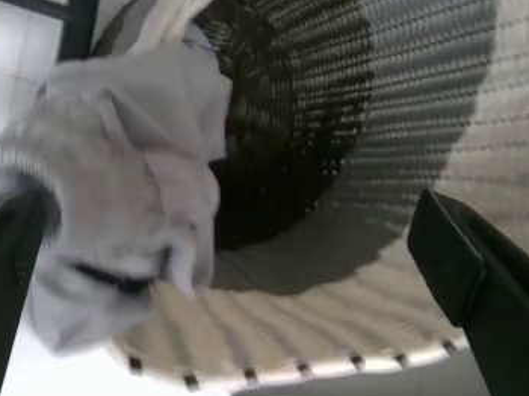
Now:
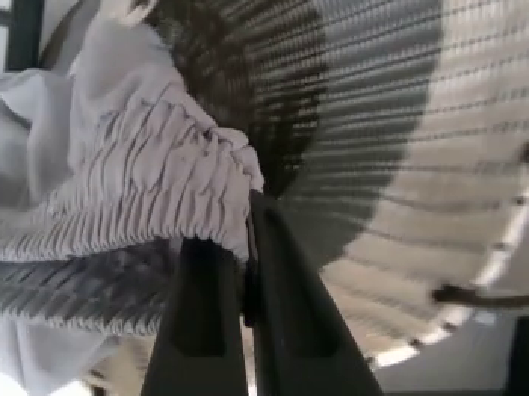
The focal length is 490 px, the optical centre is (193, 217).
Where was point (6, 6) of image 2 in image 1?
[63, 1]
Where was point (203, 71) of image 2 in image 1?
[247, 74]
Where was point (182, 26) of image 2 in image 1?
[229, 29]
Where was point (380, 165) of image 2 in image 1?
[422, 174]
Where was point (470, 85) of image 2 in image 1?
[520, 98]
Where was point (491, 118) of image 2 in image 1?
out of view
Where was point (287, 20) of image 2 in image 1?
[336, 27]
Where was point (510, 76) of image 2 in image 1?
out of view
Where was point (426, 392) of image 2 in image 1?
out of view
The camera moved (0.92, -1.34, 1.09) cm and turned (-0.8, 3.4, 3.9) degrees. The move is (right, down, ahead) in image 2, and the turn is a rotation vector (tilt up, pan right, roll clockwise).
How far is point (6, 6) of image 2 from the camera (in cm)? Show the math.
In image 1: (63, 1)
Lens distortion: small
With the camera's turn undone = (63, 1) rotated by (0.8, -3.4, -3.9) degrees = (15, -1)
Disparity in x = 15 - 6 = 9 px, too small to triangulate
Depth by eye ≈ 59.6 cm
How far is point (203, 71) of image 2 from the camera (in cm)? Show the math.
In image 1: (247, 74)
Lens distortion: small
With the camera's turn undone = (247, 74) rotated by (0.8, -3.4, -3.9) degrees = (208, 65)
Disparity in y = 65 - 71 = -6 px, too small to triangulate
Depth by eye ≈ 70.0 cm
